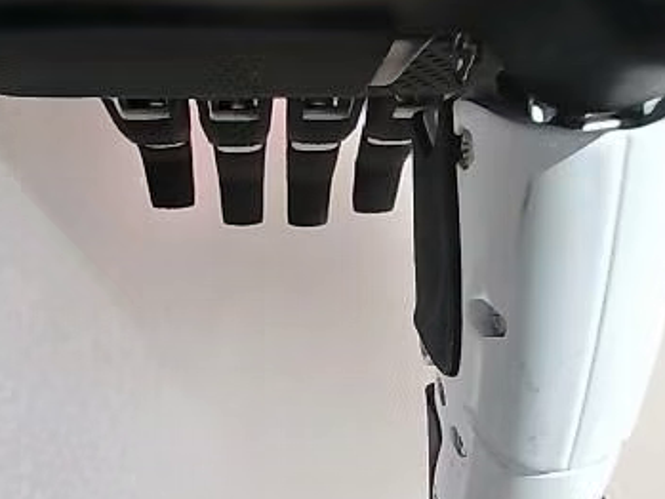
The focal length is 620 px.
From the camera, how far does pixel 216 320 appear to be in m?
0.991

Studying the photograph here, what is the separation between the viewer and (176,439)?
0.826 m

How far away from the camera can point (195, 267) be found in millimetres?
1013

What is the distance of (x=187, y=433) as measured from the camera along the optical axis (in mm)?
844

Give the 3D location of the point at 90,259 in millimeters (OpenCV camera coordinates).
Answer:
(-344, 15, 853)

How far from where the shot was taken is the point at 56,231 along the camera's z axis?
0.831 metres

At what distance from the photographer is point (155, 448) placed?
795 millimetres

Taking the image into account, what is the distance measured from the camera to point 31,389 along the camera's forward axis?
0.699m

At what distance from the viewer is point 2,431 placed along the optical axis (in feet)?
2.139

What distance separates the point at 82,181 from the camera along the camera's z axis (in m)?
0.909
